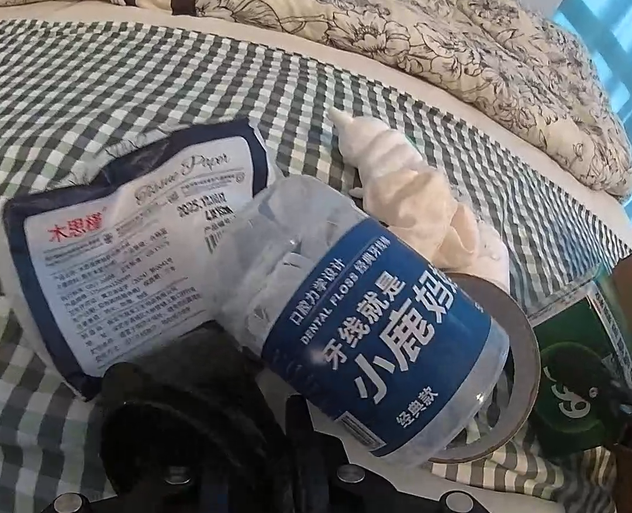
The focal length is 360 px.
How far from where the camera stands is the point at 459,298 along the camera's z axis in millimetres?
98

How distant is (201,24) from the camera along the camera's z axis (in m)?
0.372

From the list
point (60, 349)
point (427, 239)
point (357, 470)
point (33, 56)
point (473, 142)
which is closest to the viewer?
point (357, 470)

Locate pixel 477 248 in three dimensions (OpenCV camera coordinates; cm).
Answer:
(8.5, -0.7, 17.6)

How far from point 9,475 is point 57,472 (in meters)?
0.023

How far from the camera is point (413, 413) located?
0.084m

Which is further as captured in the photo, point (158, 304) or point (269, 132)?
point (269, 132)

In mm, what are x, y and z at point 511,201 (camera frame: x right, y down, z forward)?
(207, -65, 339)

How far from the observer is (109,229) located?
11.5 centimetres

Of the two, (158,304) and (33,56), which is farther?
(33,56)

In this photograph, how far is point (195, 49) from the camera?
1.013 feet

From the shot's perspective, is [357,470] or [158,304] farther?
[158,304]

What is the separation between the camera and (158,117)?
227 millimetres

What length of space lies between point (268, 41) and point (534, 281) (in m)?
0.381

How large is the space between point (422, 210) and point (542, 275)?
191mm

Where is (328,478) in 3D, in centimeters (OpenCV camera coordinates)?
(0.4, 5.0, 7.2)

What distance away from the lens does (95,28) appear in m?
0.290

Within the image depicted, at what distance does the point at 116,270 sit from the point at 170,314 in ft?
0.085

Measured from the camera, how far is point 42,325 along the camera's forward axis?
0.094 metres

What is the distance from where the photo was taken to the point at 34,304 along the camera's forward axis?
3.66 inches

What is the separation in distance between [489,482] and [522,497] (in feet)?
0.088

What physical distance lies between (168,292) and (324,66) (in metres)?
0.333

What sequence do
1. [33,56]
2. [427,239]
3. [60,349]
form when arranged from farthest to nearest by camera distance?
[33,56], [427,239], [60,349]
